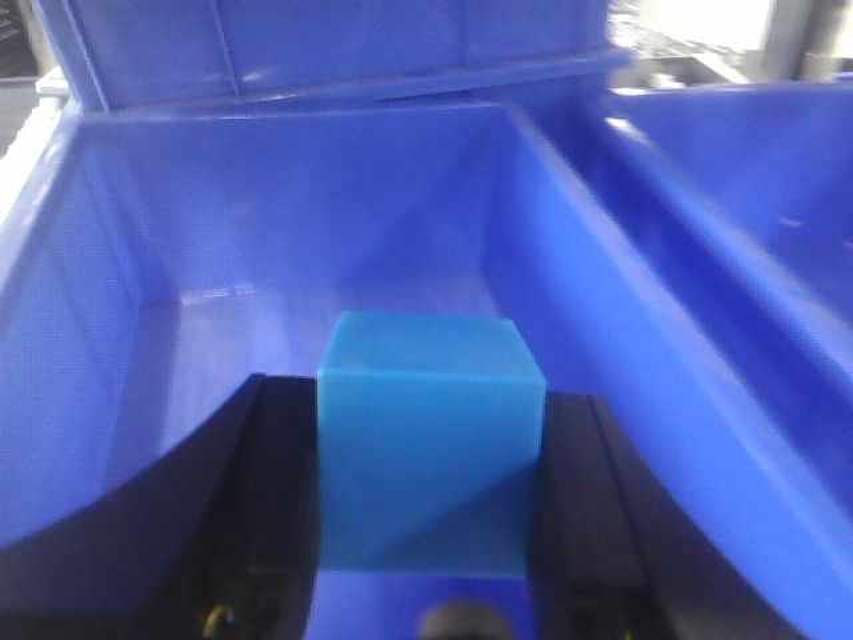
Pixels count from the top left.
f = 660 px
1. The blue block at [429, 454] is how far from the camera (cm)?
9.8 cm
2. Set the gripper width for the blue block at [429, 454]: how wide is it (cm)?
3.3 cm
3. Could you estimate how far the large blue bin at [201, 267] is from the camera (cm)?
56.0 cm
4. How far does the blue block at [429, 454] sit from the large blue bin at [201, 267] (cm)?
49.8 cm
